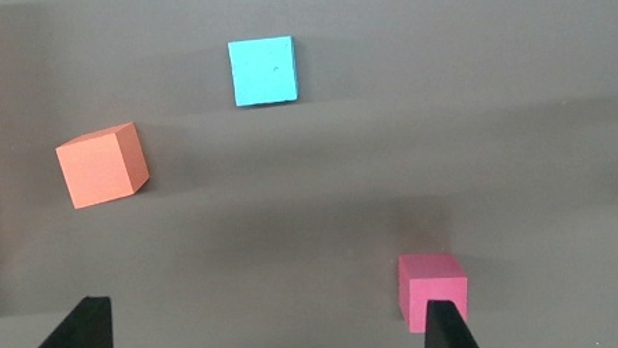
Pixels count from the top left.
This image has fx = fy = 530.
To fit around the orange block at (103, 165), the fingers should spread 7.8cm.
The distance between the camera and the orange block at (103, 165) comes out to 50.3cm.
The camera depth at the free block at (427, 275) is 53.9cm.
